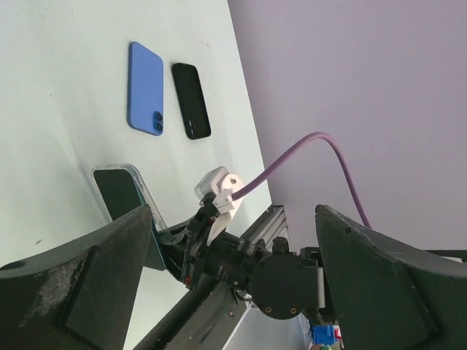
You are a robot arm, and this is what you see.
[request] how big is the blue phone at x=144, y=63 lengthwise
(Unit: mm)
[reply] Looks like 147 millimeters.
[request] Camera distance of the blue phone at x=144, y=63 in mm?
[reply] The camera is 473 millimeters from the blue phone at x=144, y=63.
